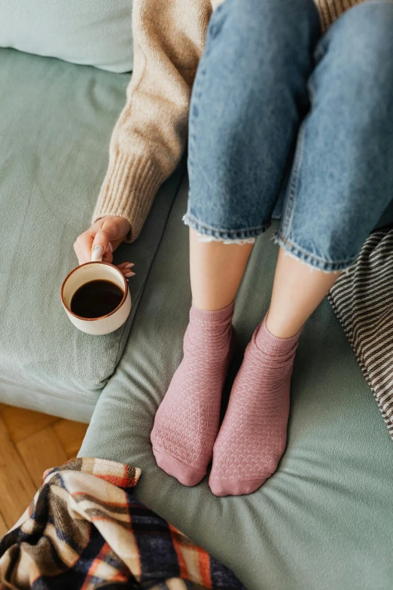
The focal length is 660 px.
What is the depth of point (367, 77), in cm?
61.1
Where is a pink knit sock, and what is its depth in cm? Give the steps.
Position in the image: (194, 397)
Endpoints: (176, 477), (215, 311)
Apparent size = sqrt((215 - 176)^2 + (477 - 311)^2) = 171 px
Real size: about 21.5 cm
Depth = focal length * real size / apparent size = 660 * 21.5 / 171 = 83.0 cm
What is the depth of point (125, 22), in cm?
103.1
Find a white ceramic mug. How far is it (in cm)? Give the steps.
Position in the image: (87, 277)
Endpoints: (83, 264), (110, 331)
Apparent size = sqrt((110 - 83)^2 + (331 - 264)^2) = 72 px
Real size: about 9.2 cm
Depth = focal length * real size / apparent size = 660 * 9.2 / 72 = 84.3 cm
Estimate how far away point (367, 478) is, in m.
0.798
